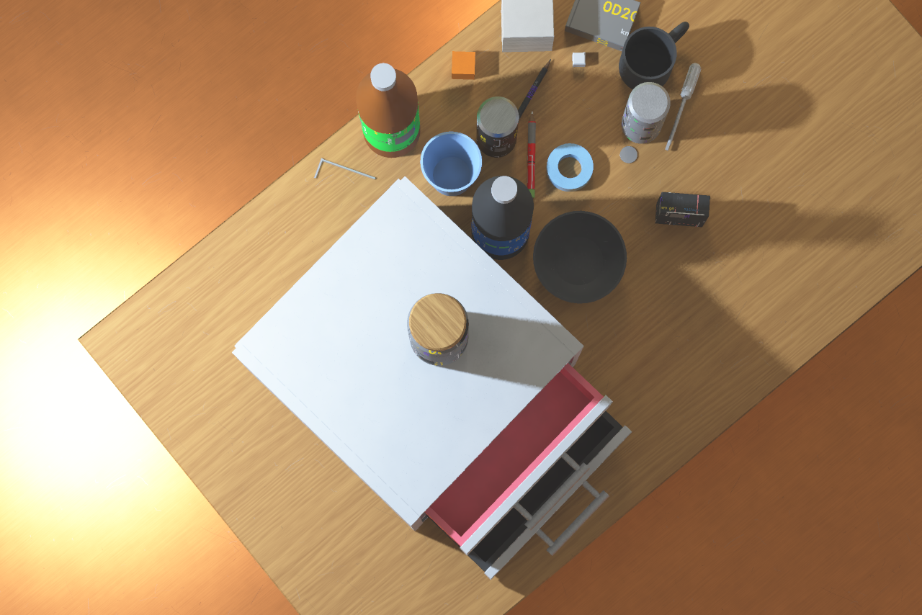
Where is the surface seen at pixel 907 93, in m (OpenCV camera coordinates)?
(0.591, -0.283, 2.894)

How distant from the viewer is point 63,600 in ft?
11.702

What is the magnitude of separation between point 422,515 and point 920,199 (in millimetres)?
783

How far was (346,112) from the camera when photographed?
367.4cm

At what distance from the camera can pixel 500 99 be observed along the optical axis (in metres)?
2.757

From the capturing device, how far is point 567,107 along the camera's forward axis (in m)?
2.893

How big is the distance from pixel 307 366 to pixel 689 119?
0.636 meters

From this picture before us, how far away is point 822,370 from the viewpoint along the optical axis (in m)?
3.614

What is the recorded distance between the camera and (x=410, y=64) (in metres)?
3.684

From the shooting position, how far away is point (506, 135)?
9.037 feet

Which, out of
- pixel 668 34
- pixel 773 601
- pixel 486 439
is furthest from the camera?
pixel 773 601

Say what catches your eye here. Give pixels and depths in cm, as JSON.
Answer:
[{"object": "pencil", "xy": [533, 89], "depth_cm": 288.8}, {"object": "box", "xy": [603, 21], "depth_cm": 288.0}]

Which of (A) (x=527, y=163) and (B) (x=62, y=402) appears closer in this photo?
(A) (x=527, y=163)

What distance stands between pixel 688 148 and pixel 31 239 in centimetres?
127.3

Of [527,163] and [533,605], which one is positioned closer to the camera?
[527,163]

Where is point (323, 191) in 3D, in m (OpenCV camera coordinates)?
(-0.180, -0.153, 2.878)

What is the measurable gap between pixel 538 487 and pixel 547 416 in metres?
0.129

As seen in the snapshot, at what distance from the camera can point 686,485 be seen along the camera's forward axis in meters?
3.590
